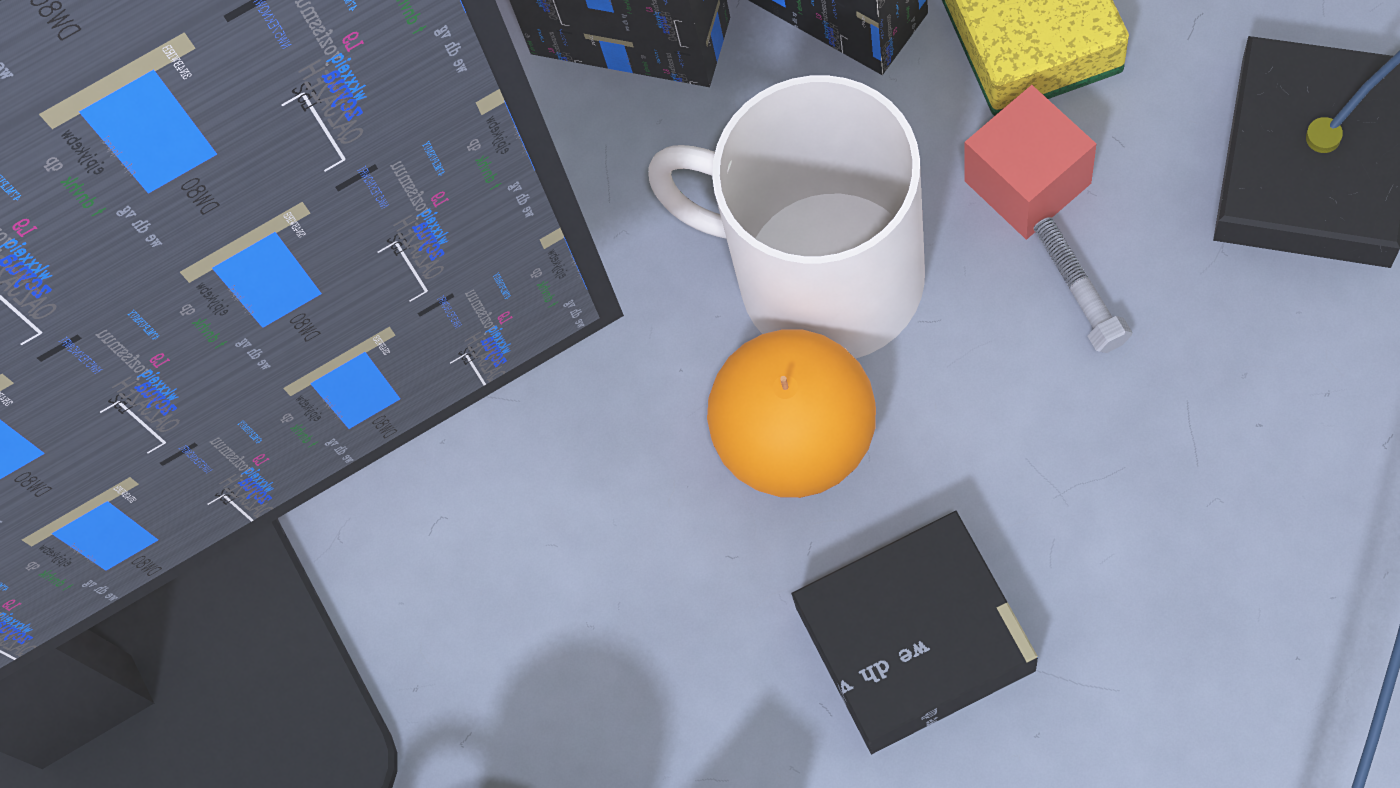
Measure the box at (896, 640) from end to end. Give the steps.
Real size ≈ 7.8 cm
Edge pixels: (830, 674), (999, 588)
Apparent size = √((999 − 830)² + (674 − 588)²) = 190 px
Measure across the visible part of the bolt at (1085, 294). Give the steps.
Real size ≈ 6.9 cm
Edge pixels: (1041, 220), (1117, 347)
Apparent size = √((1117 − 1041)² + (347 − 220)²) = 148 px
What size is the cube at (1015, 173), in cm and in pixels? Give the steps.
Real size ≈ 5.2 cm
Edge pixels: (987, 202), (1069, 120)
Apparent size = √((1069 − 987)² + (202 − 120)²) = 116 px
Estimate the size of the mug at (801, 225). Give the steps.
Real size ≈ 9.6 cm
Edge pixels: (736, 276), (914, 139)
Apparent size = √((914 − 736)² + (276 − 139)²) = 225 px
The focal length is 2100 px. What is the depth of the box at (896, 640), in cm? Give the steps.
Distance from the camera = focal length × real size / apparent size = 2100 × 7.8 / 190 = 86.2 cm
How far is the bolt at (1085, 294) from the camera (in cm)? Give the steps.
Distance from the camera = focal length × real size / apparent size = 2100 × 6.9 / 148 = 97.9 cm
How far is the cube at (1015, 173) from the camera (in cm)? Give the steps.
Distance from the camera = focal length × real size / apparent size = 2100 × 5.2 / 116 = 94.1 cm
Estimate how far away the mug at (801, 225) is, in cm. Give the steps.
Distance from the camera = focal length × real size / apparent size = 2100 × 9.6 / 225 = 89.6 cm
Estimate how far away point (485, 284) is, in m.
0.723
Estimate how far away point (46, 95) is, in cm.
51.8
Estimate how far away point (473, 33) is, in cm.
59.2
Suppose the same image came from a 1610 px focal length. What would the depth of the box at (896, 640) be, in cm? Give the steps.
Distance from the camera = focal length × real size / apparent size = 1610 × 7.8 / 190 = 66.1 cm
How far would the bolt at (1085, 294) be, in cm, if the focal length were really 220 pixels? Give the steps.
Distance from the camera = focal length × real size / apparent size = 220 × 6.9 / 148 = 10.3 cm
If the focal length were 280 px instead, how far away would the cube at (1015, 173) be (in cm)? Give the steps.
Distance from the camera = focal length × real size / apparent size = 280 × 5.2 / 116 = 12.6 cm
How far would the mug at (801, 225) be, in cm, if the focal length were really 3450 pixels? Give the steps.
Distance from the camera = focal length × real size / apparent size = 3450 × 9.6 / 225 = 147.2 cm
